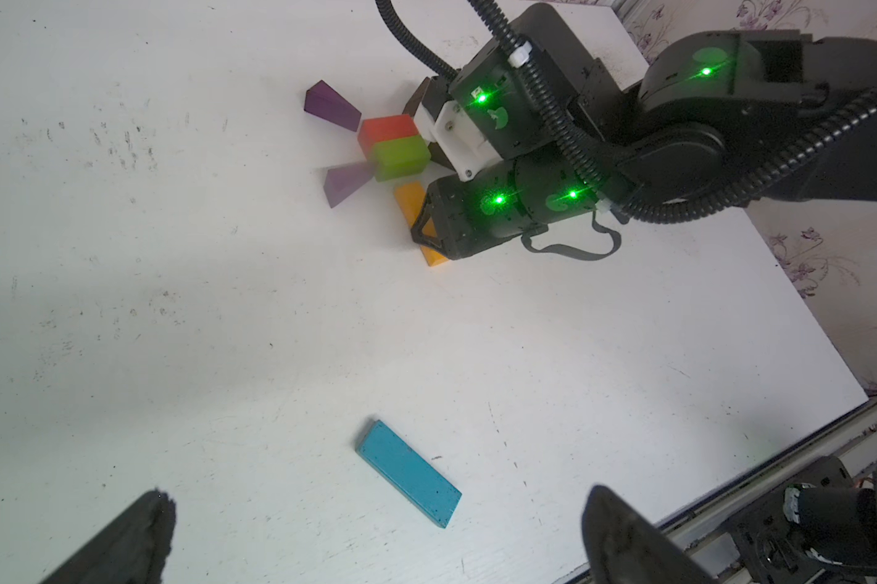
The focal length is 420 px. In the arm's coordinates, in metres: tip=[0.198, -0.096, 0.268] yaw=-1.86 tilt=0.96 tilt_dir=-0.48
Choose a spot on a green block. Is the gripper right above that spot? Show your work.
Green block: pixel (399, 155)
Where the gripper would land: (290, 502)
Offset right in the image: about 0.085 m
Offset up in the image: about 0.312 m
Image right, in the arm's axes = (cos(yaw), sin(yaw)) = (cos(-1.86), sin(-1.86)) = (-0.285, -0.958)
Image up, in the arm's axes = (-sin(yaw), cos(yaw)) = (0.958, -0.285)
Move = offset right * image right + offset up * image up = 0.085 * (-0.285, -0.958) + 0.312 * (0.958, -0.285) = (0.275, -0.170) m
Goal = tip + move = (0.198, -0.096) + (0.275, -0.170) = (0.473, -0.266) m
Distance to move = sqrt(0.275^2 + (-0.170)^2) = 0.323 m
Lined up (within 0.02 m)? 0.323 >= 0.02, so no
